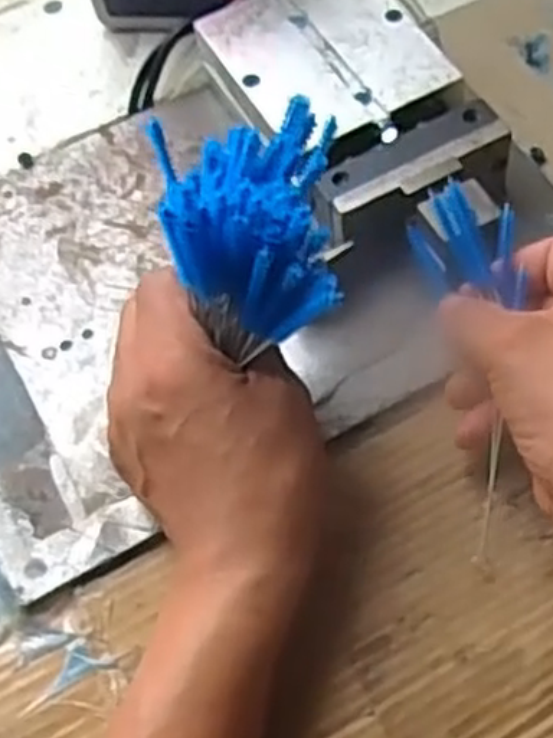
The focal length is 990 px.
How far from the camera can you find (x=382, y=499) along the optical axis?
0.422m

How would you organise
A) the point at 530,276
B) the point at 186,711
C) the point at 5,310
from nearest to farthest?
the point at 186,711, the point at 530,276, the point at 5,310

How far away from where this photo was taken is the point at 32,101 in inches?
23.02

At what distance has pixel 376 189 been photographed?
0.456 meters

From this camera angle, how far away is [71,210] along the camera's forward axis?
1.712ft

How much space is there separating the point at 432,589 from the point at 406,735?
6.0 cm

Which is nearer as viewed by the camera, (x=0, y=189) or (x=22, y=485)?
(x=22, y=485)

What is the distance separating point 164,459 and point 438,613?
0.421 feet

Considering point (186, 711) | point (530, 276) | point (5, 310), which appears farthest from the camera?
point (5, 310)

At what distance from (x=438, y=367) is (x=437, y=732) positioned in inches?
6.41

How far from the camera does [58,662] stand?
15.94 inches

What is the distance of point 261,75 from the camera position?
50.3cm

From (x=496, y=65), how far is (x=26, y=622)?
1.238 ft

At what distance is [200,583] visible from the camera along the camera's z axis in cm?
36.1

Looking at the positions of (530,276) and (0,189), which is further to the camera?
(0,189)

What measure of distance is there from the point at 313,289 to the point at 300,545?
9.5cm

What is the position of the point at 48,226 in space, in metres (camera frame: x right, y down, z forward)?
(-0.115, -0.072, 0.519)

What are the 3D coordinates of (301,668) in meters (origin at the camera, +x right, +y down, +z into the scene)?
(0.010, 0.119, 0.386)

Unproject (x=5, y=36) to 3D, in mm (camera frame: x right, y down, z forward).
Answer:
(-162, -199, 621)

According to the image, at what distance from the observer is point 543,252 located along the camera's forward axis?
41.2cm

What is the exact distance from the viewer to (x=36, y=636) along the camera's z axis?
0.412 metres

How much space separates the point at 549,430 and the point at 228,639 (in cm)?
13.7
